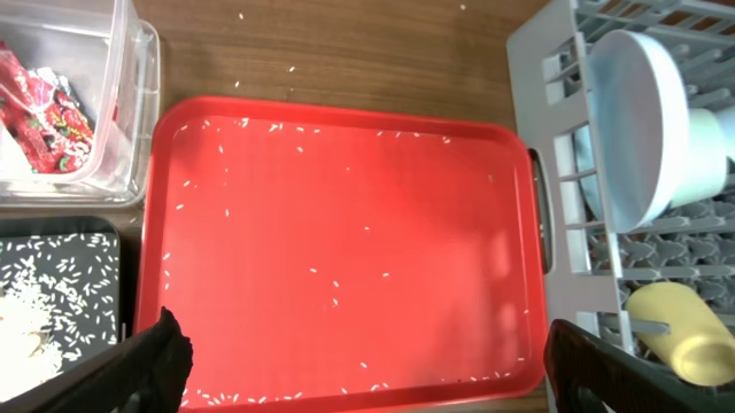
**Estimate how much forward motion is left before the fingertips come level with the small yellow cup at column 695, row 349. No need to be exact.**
19 cm

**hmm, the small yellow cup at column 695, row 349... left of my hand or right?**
right

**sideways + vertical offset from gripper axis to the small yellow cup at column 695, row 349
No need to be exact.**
32 cm to the right, 21 cm down

